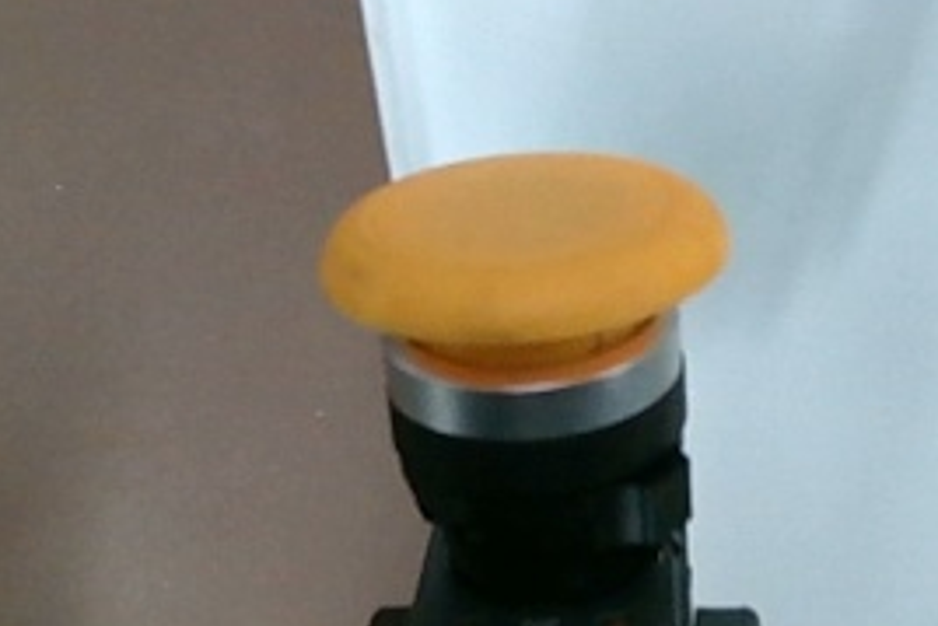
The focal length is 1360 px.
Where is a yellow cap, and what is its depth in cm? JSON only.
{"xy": [523, 260], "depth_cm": 12.5}
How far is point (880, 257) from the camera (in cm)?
22.4
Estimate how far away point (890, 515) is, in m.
0.250
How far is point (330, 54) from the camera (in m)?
0.414
